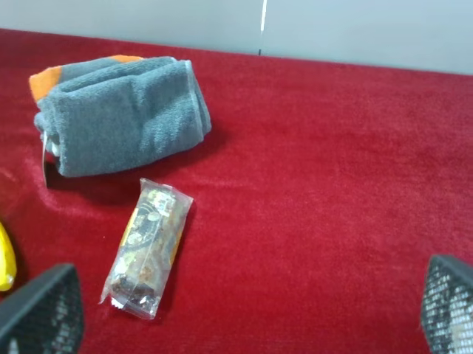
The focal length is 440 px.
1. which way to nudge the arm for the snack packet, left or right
left
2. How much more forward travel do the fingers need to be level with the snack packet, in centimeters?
25.0 cm
